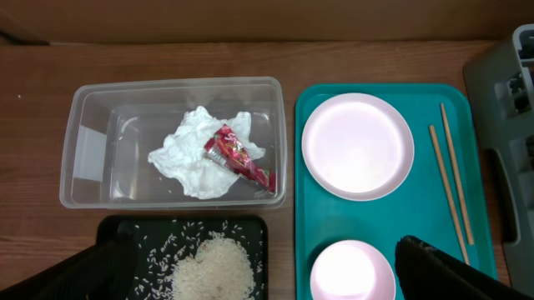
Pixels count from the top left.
Horizontal move in the image needed to bring the red wrapper to the large white plate at <356, 136>: right.
compared to the teal tray at <410, 212>, the red wrapper is more to the left in this shot.
The side of the image the red wrapper must move toward to reach the small cup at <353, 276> is the right.
the on-screen vertical direction for getting the teal tray at <410, 212> to the large white plate at <356, 136> is up
